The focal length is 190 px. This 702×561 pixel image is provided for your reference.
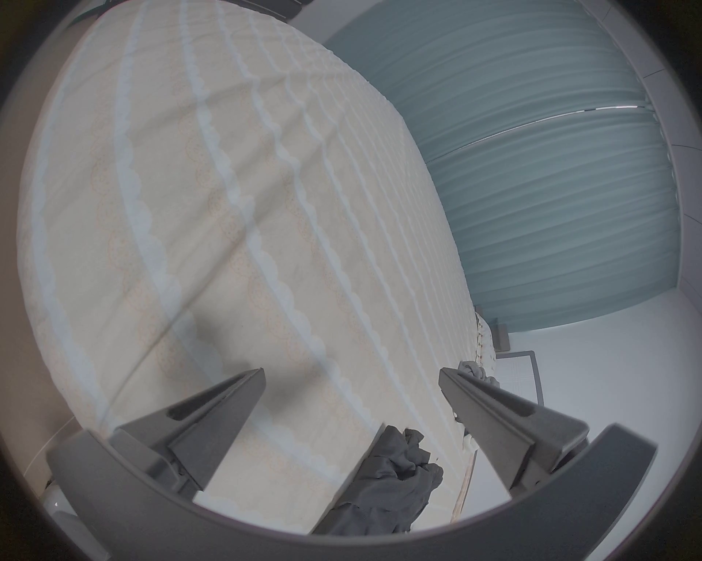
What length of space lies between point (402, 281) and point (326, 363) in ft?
0.699

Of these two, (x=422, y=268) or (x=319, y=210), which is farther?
(x=422, y=268)

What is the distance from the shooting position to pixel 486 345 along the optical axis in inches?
41.73

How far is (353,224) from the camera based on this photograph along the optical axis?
0.254 metres

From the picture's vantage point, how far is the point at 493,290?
1.427 metres

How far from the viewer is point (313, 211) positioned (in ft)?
0.659

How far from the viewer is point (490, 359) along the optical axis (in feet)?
3.172

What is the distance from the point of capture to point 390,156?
469 millimetres

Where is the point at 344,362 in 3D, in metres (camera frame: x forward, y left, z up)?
(0.192, 0.007, -0.087)

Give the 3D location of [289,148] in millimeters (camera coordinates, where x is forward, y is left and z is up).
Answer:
(184, 70, 152)

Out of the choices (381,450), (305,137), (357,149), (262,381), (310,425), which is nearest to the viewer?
(262,381)

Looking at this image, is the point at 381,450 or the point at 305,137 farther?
the point at 305,137

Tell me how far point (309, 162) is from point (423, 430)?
50.6 centimetres

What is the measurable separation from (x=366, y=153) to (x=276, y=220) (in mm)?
297

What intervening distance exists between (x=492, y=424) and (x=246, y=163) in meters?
0.233

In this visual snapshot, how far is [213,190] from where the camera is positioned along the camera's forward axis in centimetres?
11.8

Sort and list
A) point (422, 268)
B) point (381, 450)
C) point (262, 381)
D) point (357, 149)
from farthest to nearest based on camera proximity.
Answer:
point (422, 268)
point (357, 149)
point (381, 450)
point (262, 381)

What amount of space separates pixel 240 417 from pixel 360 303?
18.2 centimetres

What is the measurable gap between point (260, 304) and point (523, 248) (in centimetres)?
177.2

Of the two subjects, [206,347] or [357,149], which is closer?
[206,347]

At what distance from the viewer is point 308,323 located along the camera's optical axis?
0.556 feet

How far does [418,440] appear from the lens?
242mm

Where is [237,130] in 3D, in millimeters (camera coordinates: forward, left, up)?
(136, 110, 146)
